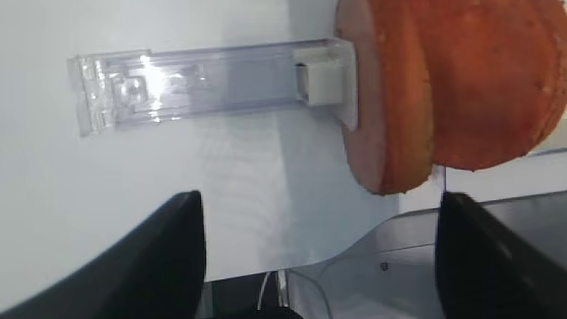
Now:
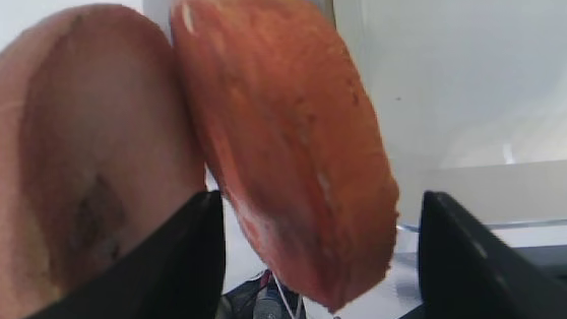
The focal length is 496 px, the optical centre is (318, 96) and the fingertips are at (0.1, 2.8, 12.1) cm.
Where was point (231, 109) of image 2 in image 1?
[457, 32]
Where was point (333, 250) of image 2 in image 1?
[553, 84]
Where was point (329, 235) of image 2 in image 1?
[553, 72]
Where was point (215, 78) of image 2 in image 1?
[448, 16]
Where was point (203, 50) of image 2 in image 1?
[438, 0]
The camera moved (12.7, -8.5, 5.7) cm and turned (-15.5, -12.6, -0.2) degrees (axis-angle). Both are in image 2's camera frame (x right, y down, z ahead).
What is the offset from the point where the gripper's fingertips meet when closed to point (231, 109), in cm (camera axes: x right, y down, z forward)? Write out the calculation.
Match in image 1: (457, 32)
Lens distortion: small
Corrected for the turn = (457, 32) rotated by (15.5, 12.6, 0.2) degrees = (603, -127)
Disparity in x = 603 − 231 = 372 px
Pixels from centre = 603 − 318 = 285 px
Depth = (focal length × move right − pixels from centre × move ahead) ÷ disparity = (496 × 12.7 − 285 × 5.7) ÷ 372 = (6299.2 − 1624.5) ÷ 372 = 4674.7 ÷ 372 = 12.6 cm
Right of the camera = (x − centre x) × depth ÷ focal length = (231 − 318) × 12.6 ÷ 496 = -2.2 cm
Down from the camera = (y − centre y) × depth ÷ focal length = (109 − 96) × 12.6 ÷ 496 = 0.3 cm
Offset = (right, down, depth) − fingertips = (-2.2, 0.3, 12.6) − (0.1, 2.8, 12.1) = (-2.3, -2.5, 0.5) cm
Between the fingers? no
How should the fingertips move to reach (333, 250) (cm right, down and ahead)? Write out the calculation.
Match in image 1: (553, 84)
Lens distortion: small
Corrected for the turn = (553, 84) rotated by (15.5, 12.6, 0.2) degrees = (722, -67)
Disparity in x = 722 − 333 = 389 px
Pixels from centre = 722 − 318 = 404 px
Depth = (focal length × move right − pixels from centre × move ahead) ÷ disparity = (496 × 12.7 − 404 × 5.7) ÷ 389 = (6299.2 − 2302.8) ÷ 389 = 3996.4 ÷ 389 = 10.3 cm
Right of the camera = (x − centre x) × depth ÷ focal length = (333 − 318) × 10.3 ÷ 496 = 0.3 cm
Down from the camera = (y − centre y) × depth ÷ focal length = (250 − 96) × 10.3 ÷ 496 = 3.2 cm
Offset = (right, down, depth) − fingertips = (0.3, 3.2, 10.3) − (0.1, 2.8, 12.1) = (0.2, 0.4, -1.8) cm
Between the fingers? yes
